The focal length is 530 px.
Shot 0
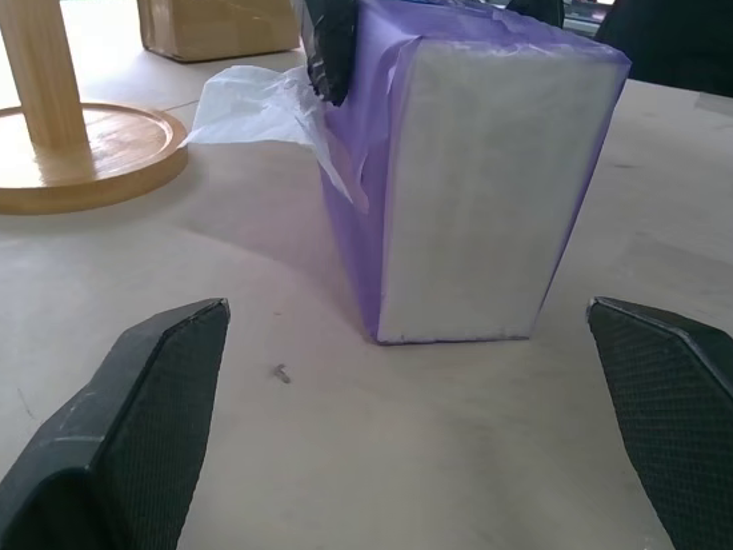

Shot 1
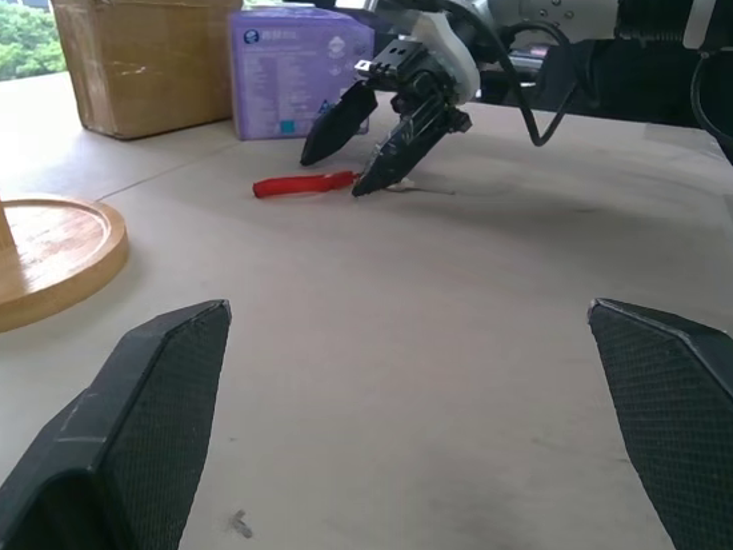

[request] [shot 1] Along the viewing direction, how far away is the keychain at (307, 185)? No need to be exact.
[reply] 35 cm.
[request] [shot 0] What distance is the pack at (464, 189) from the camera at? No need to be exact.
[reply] 15 cm.
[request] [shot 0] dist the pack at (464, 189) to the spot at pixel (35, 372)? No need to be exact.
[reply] 13 cm.
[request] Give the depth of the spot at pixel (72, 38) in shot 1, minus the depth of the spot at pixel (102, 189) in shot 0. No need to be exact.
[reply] 19 cm.
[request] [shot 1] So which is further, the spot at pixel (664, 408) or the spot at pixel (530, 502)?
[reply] The spot at pixel (530, 502).
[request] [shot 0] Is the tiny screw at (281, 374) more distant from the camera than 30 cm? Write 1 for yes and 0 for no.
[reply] 0
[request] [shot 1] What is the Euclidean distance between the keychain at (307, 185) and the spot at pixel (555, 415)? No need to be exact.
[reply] 23 cm.
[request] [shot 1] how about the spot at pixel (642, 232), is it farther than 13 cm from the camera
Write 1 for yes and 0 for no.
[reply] 1
